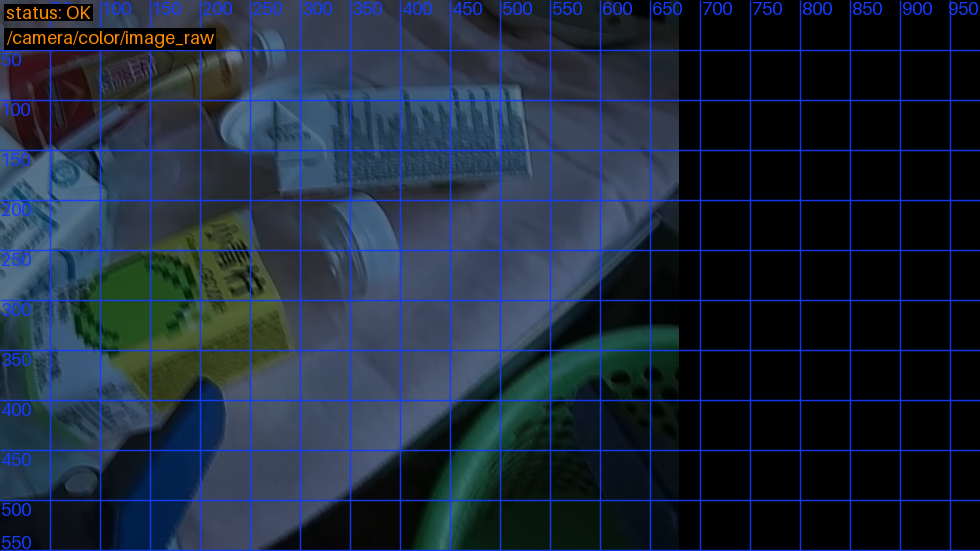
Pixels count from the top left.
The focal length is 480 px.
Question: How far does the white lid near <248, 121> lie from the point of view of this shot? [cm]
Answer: 29.7

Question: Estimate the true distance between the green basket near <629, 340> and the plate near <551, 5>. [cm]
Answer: 39.5

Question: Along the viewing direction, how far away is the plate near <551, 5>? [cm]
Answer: 42.5

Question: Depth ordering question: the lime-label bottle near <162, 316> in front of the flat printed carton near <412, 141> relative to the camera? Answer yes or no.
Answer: yes

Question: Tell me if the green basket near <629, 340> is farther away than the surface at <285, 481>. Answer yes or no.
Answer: yes

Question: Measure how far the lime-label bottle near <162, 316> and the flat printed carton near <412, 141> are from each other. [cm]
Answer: 11.6

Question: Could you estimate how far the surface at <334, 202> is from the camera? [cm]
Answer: 19.0

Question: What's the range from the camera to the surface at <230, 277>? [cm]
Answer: 16.5

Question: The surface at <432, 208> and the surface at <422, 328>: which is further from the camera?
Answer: surface at <432, 208>

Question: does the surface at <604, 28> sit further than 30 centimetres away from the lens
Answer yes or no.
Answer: yes

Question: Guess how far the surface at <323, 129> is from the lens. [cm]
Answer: 18.8

